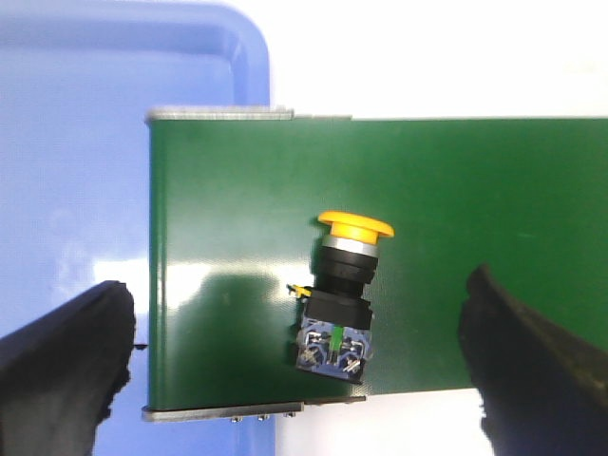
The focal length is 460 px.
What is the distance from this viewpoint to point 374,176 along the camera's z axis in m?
0.25

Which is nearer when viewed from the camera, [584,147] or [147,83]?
[584,147]

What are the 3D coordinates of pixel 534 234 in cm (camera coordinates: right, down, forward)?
(12.5, 1.5, 25.6)

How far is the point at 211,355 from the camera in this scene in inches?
9.14

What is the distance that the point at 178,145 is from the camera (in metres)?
0.24

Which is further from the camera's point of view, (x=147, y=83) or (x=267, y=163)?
(x=147, y=83)

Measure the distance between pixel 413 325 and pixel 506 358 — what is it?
0.16 m

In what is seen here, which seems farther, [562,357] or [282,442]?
[282,442]

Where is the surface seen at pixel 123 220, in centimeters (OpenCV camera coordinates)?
(-11.5, 0.9, 29.9)

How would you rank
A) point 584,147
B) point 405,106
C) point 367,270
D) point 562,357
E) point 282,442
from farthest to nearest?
1. point 405,106
2. point 282,442
3. point 584,147
4. point 367,270
5. point 562,357

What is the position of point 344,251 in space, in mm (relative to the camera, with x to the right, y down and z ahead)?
(19, 22, 226)

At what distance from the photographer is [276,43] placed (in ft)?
1.05

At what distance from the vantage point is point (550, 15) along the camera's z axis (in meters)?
0.34

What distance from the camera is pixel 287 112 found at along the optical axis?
25.0 cm

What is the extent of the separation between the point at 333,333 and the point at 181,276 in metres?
0.08

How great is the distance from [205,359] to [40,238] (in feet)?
0.47

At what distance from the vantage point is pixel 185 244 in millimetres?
237

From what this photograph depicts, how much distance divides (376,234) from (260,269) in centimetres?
6.2

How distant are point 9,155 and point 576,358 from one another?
32.6 cm

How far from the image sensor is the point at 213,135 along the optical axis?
0.800ft

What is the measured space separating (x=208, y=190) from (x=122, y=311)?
14.8 centimetres

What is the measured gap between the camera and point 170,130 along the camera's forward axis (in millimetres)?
242

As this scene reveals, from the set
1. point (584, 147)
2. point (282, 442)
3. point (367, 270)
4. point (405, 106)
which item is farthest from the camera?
point (405, 106)
